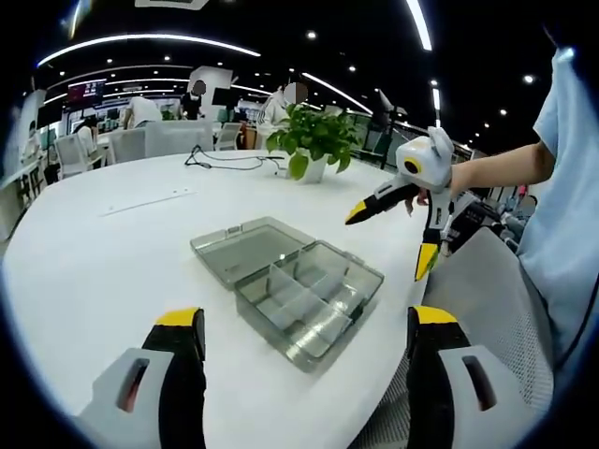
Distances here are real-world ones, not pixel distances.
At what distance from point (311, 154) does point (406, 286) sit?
0.53 meters

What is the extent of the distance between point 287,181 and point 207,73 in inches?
211.77

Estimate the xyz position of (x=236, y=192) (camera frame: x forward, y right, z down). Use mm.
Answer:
(525, -189, -87)

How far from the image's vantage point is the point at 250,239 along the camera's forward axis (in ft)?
0.99

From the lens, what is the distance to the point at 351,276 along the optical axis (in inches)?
10.88

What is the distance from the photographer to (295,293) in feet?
0.69

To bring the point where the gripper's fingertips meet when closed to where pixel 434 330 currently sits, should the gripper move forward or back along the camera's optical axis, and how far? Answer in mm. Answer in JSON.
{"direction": "back", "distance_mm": 47}

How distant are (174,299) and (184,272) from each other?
0.167 feet

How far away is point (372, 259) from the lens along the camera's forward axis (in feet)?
1.19

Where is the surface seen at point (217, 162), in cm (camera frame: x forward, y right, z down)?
(79.8, -38.8, -27.5)

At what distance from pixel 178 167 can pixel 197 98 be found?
336.8 cm

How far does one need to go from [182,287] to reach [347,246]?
12.09 inches

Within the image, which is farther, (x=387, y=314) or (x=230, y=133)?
(x=230, y=133)

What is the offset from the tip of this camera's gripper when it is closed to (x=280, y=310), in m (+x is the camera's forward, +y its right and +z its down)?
(0.107, -0.032, 0.047)

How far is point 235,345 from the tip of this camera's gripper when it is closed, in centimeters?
11.3

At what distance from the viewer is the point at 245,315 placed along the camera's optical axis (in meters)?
0.20

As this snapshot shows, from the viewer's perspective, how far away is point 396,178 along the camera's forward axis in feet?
0.95

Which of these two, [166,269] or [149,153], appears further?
[149,153]

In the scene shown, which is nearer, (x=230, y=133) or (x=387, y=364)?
(x=387, y=364)

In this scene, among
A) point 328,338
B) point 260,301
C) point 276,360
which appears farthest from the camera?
point 260,301

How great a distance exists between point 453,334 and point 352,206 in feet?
1.85

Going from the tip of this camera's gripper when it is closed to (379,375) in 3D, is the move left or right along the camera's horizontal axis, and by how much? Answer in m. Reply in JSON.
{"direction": "right", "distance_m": 0.079}

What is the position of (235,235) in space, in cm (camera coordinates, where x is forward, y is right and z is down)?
(30.2, -10.9, 1.9)

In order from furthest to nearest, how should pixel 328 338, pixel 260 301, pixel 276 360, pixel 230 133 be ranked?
1. pixel 230 133
2. pixel 260 301
3. pixel 328 338
4. pixel 276 360

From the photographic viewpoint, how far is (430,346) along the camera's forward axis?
0.06m

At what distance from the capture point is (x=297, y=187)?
670mm

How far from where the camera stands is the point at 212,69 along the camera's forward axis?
3605 millimetres
